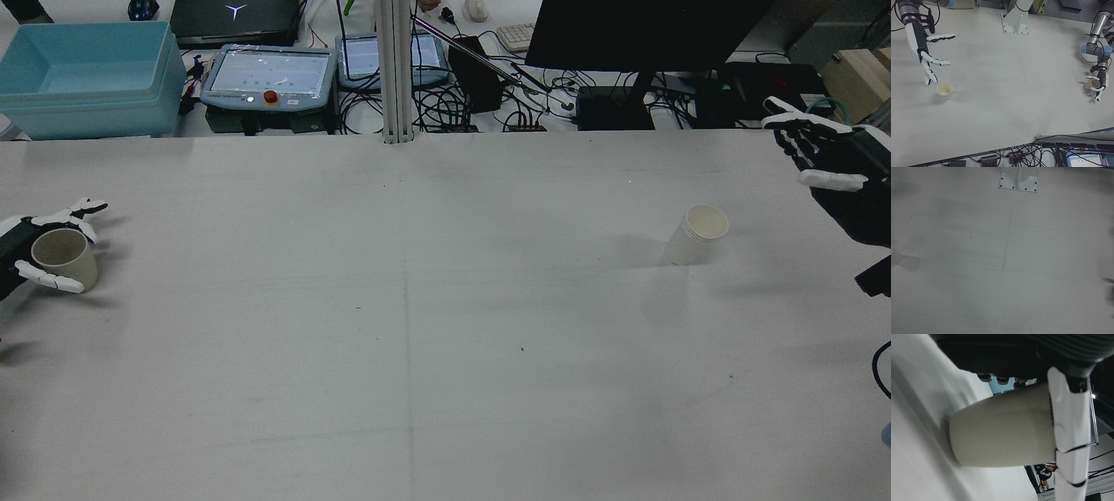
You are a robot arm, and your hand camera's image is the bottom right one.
Estimate the true distance between the cup at x=1002, y=432 and the surface at x=1020, y=392. I need it in millimeters.
31

Which is farther away in this picture, the surface at x=943, y=353 or the cup at x=1002, y=432?
surface at x=943, y=353

What depth does the camera see the surface at x=976, y=490 at (millimeters)?
169

I'd like the distance from the camera to the surface at x=1064, y=375. I need it in millimeters.
71

how far is the surface at x=918, y=404 from the surface at x=943, y=353 in real life
I need it in millimeters.
120

Compute the depth of the surface at x=918, y=404 in camera coordinates. I need it in millimeters.
124

What distance is the surface at x=1020, y=392 from the camera at (millimeters)?
114

Give the depth of the surface at x=952, y=402 relative to the camera. I need it in millimeters.
189

